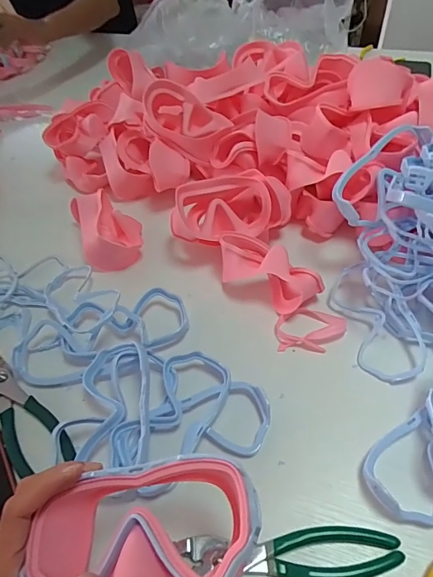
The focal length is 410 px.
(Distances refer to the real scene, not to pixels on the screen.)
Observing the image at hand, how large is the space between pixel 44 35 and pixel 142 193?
49.7cm

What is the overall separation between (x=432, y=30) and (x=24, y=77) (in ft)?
4.98

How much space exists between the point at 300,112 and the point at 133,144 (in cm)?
27.8

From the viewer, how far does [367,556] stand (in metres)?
0.34

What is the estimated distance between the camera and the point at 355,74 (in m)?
0.57

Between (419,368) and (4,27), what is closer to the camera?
(419,368)

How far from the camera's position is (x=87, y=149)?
2.313 ft

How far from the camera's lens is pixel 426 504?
0.37 m

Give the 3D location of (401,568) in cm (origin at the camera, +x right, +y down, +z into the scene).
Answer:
(15.5, 23.3, 33.9)

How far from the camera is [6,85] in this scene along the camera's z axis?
1113 mm

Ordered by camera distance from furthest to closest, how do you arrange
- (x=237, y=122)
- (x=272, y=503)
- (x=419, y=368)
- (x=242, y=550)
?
(x=237, y=122)
(x=419, y=368)
(x=272, y=503)
(x=242, y=550)

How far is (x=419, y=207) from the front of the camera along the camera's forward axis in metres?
0.41

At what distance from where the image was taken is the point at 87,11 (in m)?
0.97

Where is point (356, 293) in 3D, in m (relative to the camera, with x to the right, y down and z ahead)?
(0.181, 0.007, 0.523)

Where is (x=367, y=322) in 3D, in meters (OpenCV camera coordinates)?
(0.182, 0.041, 0.490)

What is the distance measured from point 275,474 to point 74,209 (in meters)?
0.44

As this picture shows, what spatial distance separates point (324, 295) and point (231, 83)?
414mm

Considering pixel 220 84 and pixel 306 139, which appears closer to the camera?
pixel 306 139

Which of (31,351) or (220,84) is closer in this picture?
(31,351)

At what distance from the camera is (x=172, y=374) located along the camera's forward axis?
1.465ft

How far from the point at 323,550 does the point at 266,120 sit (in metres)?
0.51

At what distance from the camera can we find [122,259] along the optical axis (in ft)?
1.89

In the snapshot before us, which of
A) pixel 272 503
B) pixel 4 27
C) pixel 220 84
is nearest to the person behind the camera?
pixel 272 503
